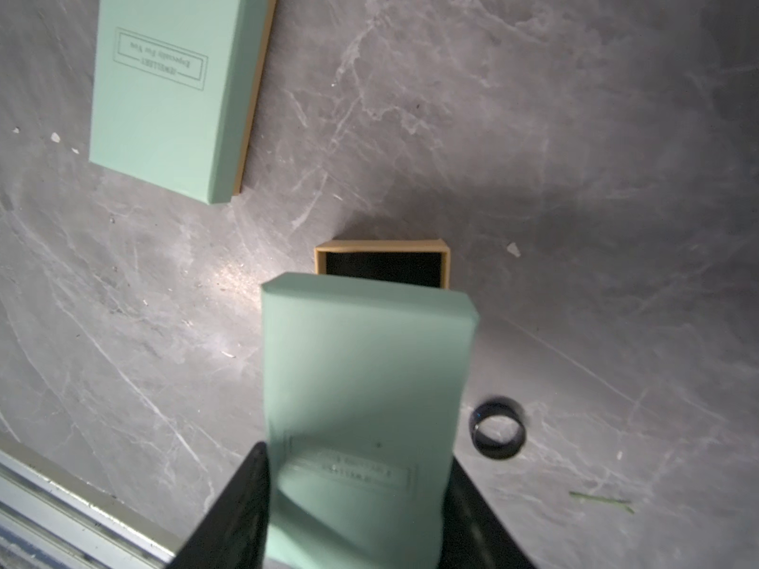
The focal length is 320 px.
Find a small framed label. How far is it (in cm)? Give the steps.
Location: (181, 66)
Edges: (115, 43), (206, 74)
Span in the image = √((206 - 115)² + (74 - 43)²) = 96 px
Real span ≈ 3.4 cm
Depth = focal length × real span / span in the image = 320 × 3.4 / 96 = 11.3 cm
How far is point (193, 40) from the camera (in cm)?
10.4
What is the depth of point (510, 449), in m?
0.144
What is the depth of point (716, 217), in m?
0.115
